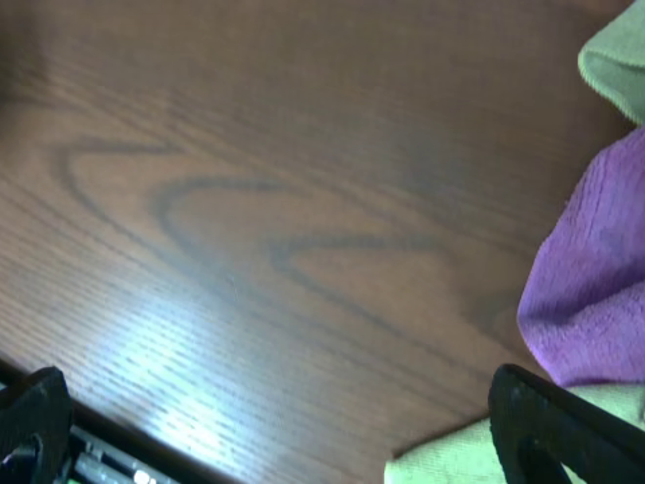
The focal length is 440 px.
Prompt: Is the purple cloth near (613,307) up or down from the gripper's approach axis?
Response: Down.

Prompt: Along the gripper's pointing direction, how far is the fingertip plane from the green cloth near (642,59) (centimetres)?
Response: Around 20 centimetres.

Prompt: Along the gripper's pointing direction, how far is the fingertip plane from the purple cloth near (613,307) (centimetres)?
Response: Around 12 centimetres.

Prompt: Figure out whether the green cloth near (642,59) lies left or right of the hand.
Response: Right.

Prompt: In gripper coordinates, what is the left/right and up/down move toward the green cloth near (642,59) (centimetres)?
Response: Right: 21 centimetres / up: 6 centimetres.

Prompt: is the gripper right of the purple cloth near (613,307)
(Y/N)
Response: N.

